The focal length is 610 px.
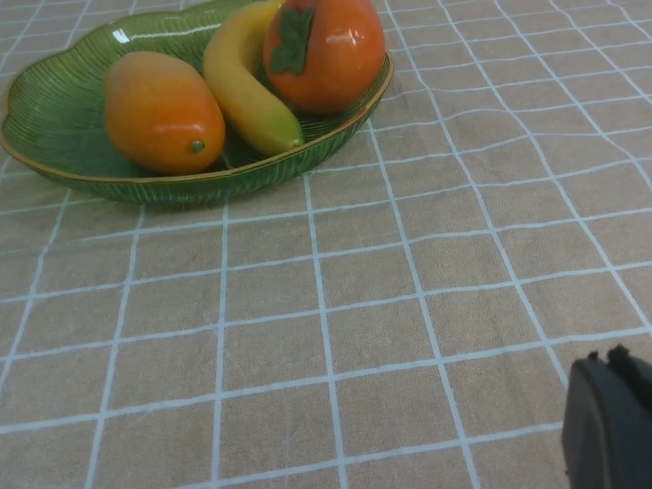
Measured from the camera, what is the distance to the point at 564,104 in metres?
0.413

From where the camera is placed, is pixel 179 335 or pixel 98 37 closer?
pixel 179 335

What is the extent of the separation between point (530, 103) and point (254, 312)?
249 millimetres

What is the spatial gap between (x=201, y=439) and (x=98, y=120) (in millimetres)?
286

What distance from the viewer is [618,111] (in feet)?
1.306

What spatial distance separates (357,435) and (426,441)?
27 millimetres

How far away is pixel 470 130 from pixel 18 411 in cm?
29.8

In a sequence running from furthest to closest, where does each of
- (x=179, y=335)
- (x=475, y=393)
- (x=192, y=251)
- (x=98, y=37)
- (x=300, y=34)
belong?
1. (x=98, y=37)
2. (x=300, y=34)
3. (x=192, y=251)
4. (x=179, y=335)
5. (x=475, y=393)

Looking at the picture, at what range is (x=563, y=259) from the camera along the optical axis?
0.988 feet

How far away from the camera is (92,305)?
0.315 metres

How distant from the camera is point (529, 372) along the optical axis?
0.832ft

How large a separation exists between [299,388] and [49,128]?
0.276m

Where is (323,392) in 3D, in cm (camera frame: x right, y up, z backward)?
(-0.1, -6.2, -25.9)

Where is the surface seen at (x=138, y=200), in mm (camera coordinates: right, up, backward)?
(-103, 25, -350)

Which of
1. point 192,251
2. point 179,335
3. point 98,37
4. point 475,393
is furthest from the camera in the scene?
point 98,37

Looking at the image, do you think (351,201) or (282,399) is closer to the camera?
(282,399)

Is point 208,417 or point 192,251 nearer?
point 208,417

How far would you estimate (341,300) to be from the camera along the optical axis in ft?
0.976

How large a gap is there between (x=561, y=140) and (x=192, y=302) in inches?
9.56

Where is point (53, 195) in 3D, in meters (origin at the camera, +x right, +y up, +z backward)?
(-0.167, 0.030, -0.393)

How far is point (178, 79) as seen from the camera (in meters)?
0.368

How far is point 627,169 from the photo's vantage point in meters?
0.349

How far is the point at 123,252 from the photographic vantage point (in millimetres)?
343
